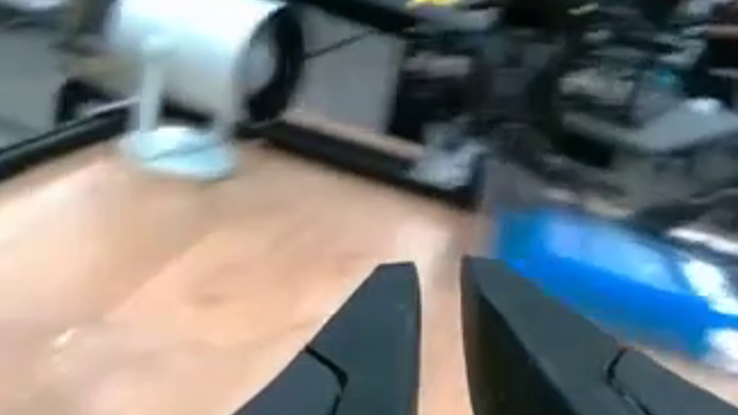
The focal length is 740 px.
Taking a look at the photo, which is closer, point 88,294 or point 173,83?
point 88,294

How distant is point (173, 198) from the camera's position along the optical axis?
0.634 metres

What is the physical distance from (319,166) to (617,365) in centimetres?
74.0

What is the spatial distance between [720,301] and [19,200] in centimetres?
54.6

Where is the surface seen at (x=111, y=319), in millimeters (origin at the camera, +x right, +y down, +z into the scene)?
(-156, 67, 455)

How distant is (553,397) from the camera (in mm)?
71

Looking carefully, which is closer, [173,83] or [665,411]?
[665,411]

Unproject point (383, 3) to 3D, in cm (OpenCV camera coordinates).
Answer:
(2.5, -35.4, 126.4)

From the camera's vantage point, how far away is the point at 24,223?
20.97 inches

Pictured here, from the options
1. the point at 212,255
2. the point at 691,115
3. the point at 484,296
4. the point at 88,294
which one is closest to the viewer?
the point at 484,296

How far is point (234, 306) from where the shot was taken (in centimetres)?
50.3

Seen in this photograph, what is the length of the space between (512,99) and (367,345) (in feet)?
1.699

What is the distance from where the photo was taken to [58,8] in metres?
3.921

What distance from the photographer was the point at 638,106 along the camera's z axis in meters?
1.158

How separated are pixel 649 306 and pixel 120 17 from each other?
0.509 meters

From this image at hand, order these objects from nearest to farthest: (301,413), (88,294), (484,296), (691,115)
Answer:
(301,413) < (484,296) < (88,294) < (691,115)

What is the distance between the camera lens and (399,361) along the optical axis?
74 mm

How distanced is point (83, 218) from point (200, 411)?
0.752 feet

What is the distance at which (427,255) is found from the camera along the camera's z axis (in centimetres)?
66.0

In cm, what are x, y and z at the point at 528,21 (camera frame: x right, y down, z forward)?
(12.7, -14.8, 58.1)

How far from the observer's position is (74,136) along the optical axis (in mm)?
668

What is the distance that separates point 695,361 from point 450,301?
201 millimetres

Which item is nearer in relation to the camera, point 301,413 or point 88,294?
point 301,413
